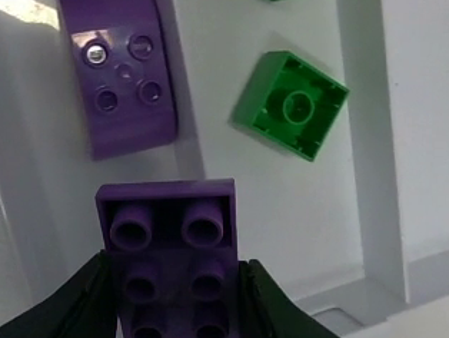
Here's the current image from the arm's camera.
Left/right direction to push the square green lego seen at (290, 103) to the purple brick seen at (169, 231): left.
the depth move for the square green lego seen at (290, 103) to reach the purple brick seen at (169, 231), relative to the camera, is closer
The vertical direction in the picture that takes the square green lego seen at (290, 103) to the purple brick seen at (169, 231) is down.
